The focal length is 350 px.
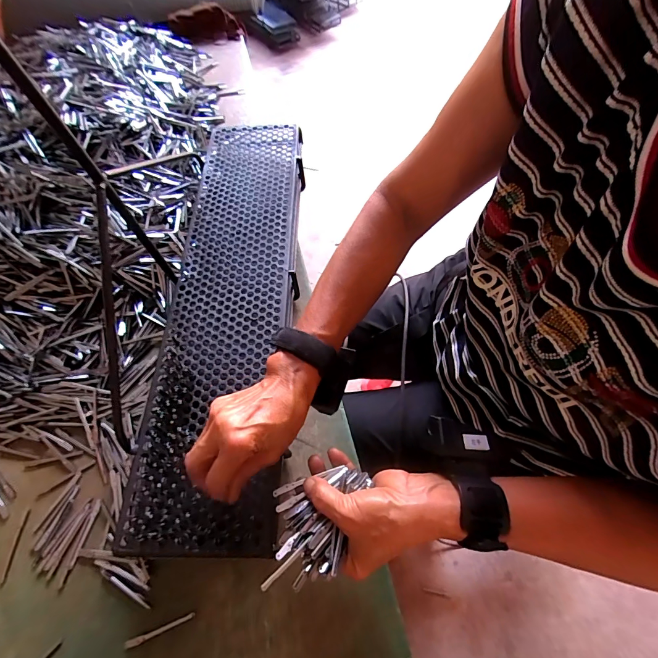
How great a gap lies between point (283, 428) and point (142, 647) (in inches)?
10.44

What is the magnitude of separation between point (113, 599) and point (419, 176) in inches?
19.93

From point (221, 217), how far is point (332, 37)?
1.888 m

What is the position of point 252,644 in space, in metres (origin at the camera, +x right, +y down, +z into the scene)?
(-0.073, 0.299, 0.332)

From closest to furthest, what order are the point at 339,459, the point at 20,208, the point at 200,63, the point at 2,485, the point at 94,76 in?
the point at 339,459
the point at 2,485
the point at 20,208
the point at 94,76
the point at 200,63

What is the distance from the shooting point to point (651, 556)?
24.1cm

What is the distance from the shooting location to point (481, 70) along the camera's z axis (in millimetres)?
240

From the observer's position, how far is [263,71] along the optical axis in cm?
153.0

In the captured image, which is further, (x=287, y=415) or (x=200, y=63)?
(x=200, y=63)

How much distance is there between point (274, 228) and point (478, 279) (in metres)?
0.277

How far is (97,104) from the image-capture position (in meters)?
0.562

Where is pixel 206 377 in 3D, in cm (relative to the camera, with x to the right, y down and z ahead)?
(-13.4, 5.3, 38.4)

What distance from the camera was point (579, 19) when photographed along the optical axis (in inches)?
6.80

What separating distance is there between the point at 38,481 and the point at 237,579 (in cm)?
25.9

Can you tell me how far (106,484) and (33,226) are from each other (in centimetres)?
35.4

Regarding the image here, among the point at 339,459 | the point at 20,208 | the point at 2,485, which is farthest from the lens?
the point at 20,208

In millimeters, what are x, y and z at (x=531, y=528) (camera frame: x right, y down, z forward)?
(150, 148, 260)

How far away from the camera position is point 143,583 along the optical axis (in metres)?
0.356

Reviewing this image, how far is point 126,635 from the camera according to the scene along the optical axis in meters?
0.339

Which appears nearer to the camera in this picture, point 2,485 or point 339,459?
point 339,459

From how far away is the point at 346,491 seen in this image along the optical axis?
30.1 centimetres

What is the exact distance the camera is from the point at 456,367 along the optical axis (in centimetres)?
40.8

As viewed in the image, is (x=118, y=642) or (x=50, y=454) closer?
(x=118, y=642)
